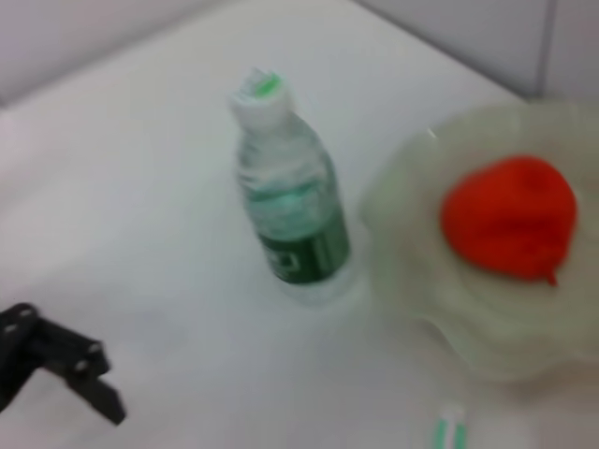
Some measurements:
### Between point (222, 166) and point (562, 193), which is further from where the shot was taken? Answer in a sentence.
Of the two, point (562, 193) and point (222, 166), the farther is point (222, 166).

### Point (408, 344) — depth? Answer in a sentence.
From the viewpoint of this photo, point (408, 344) is 37.1 centimeters away.

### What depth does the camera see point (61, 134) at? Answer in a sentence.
The z-distance from the camera to point (61, 134) is 61.1 centimeters.

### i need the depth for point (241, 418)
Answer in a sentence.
The camera is separated from point (241, 418) by 36.3 centimeters.

